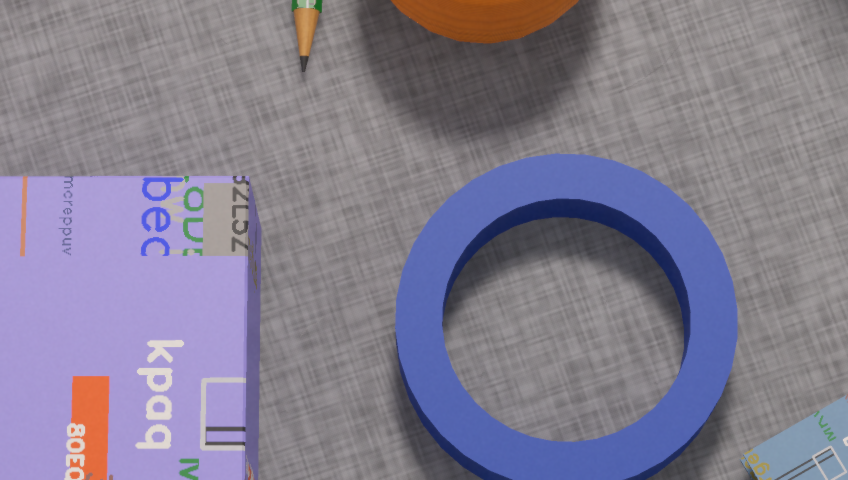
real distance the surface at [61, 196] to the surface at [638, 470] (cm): 19.1
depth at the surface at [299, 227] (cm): 91.4
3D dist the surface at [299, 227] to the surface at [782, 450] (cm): 16.6
